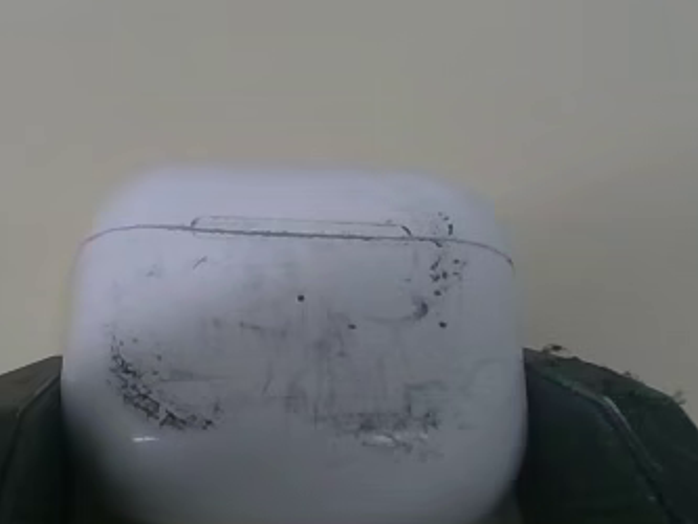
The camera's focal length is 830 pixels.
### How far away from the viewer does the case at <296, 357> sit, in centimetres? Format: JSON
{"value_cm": 8.2}

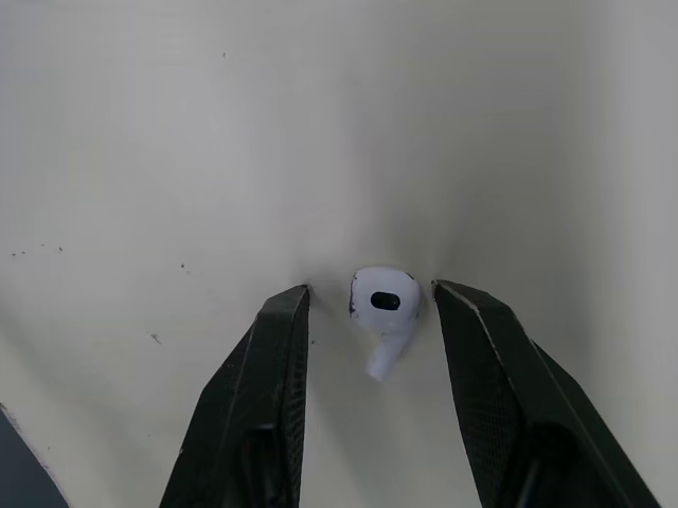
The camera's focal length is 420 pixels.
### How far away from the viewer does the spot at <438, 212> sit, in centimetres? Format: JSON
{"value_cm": 9.3}

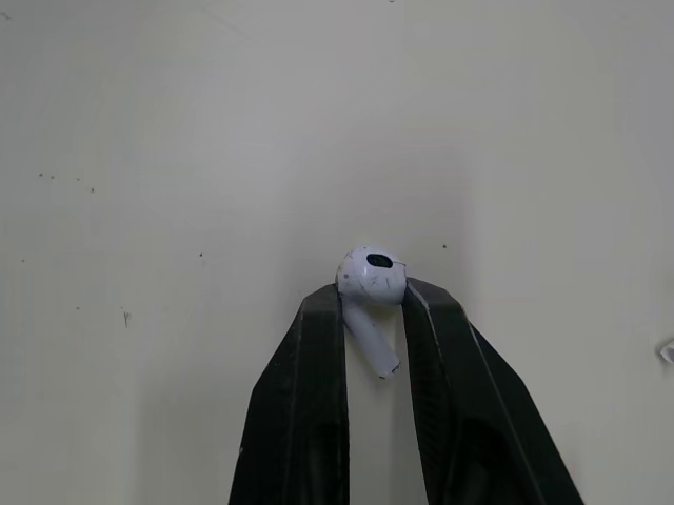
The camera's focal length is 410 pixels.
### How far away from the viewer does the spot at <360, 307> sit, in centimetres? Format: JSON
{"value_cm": 9.3}

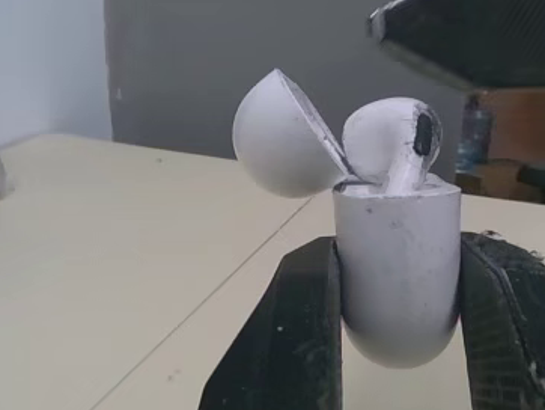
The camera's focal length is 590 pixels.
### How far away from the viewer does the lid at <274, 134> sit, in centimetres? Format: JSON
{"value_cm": 9.5}

